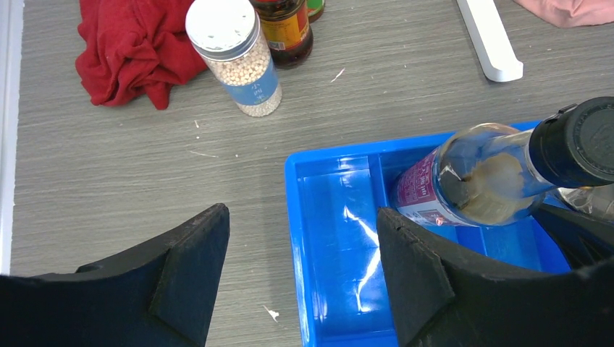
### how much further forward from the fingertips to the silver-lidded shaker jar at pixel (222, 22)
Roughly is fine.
The silver-lidded shaker jar at pixel (222, 22): 0.17 m.

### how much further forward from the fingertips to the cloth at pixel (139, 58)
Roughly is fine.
The cloth at pixel (139, 58): 0.24 m.

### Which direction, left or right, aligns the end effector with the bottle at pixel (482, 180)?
Going by the photo, right.

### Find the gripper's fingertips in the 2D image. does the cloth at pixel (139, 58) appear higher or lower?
The cloth at pixel (139, 58) is higher in the 2D image.

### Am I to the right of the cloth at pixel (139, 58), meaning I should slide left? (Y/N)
Y.

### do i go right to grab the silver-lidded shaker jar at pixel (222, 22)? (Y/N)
N.

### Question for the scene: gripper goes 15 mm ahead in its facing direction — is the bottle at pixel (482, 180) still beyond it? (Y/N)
Y.

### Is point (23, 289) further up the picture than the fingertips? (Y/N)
N.

